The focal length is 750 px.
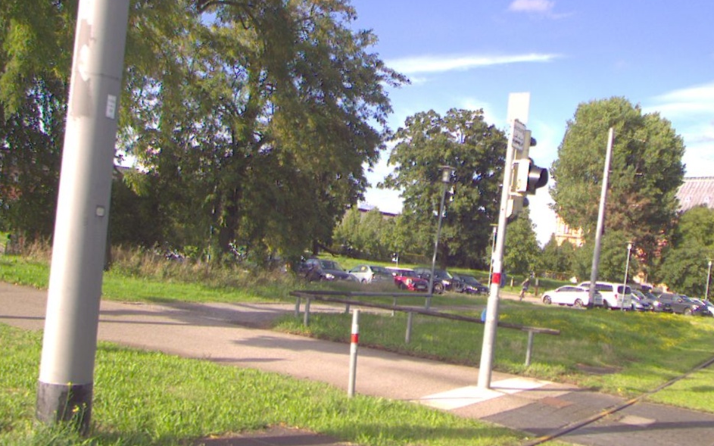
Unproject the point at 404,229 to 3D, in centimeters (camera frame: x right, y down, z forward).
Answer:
(384, 53, 5863)

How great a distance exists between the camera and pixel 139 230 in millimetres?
28390

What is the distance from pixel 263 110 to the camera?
26500 mm

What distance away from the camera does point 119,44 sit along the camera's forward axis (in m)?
4.99

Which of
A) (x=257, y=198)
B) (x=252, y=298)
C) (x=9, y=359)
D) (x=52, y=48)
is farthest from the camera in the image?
(x=257, y=198)

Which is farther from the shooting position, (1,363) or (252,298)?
(252,298)

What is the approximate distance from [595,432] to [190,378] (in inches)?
169

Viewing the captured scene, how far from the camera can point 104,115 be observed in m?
4.95

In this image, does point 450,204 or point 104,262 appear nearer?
point 104,262

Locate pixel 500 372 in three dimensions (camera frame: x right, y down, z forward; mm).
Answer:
(2297, 2286, 11644)

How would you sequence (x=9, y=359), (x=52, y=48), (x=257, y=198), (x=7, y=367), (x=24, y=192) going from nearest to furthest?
1. (x=7, y=367)
2. (x=9, y=359)
3. (x=52, y=48)
4. (x=257, y=198)
5. (x=24, y=192)

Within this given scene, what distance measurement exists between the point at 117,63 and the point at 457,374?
724 centimetres

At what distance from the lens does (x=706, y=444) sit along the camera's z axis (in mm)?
7921

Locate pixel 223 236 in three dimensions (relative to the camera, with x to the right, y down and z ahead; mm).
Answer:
(-4743, 509, 27147)

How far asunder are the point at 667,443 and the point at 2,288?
40.1 ft

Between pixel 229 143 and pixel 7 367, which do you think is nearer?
pixel 7 367

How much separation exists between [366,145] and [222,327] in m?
16.1

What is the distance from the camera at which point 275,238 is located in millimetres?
25648

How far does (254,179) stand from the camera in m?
24.8

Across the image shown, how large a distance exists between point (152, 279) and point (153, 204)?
9.00 m

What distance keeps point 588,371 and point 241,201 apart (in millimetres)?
14298

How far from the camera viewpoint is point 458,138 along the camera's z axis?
2952 inches

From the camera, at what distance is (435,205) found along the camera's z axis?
67.4 metres
